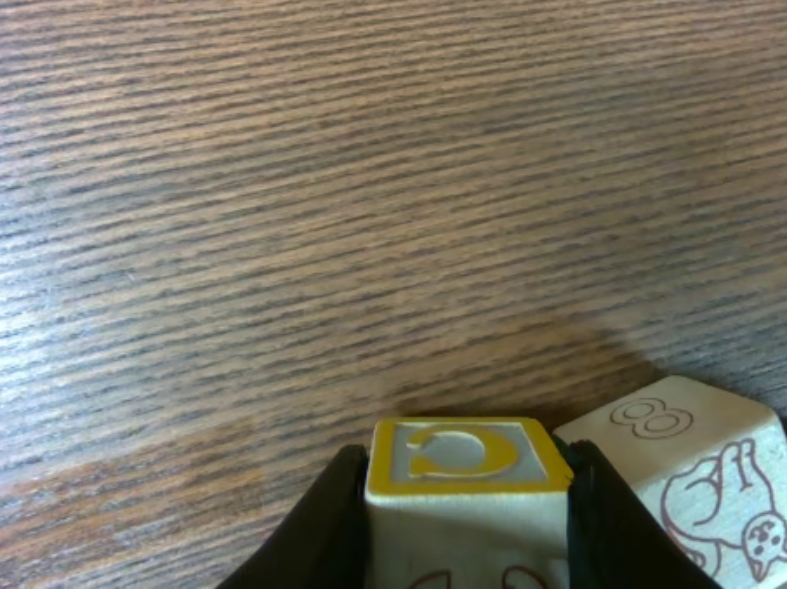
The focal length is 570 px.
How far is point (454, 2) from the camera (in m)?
0.112
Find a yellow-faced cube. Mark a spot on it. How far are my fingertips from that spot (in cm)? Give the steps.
Where the fingertips would meet: pixel (469, 477), depth ≈ 9.5 cm
Yellow-faced cube: pixel (469, 476), depth ≈ 8.0 cm
Forward = object depth - fingertip depth = 8.0 - 9.5 = -1.5 cm
Right of the fingertips ≈ 0.0 cm
Down from the fingertips ≈ -0.5 cm
Straight-line distance = √(forward² + right² + down²) = √((-1.5)² + 0.0² + (-0.5)²) = 1.6 cm
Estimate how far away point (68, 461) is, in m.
0.096
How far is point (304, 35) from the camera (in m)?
0.105
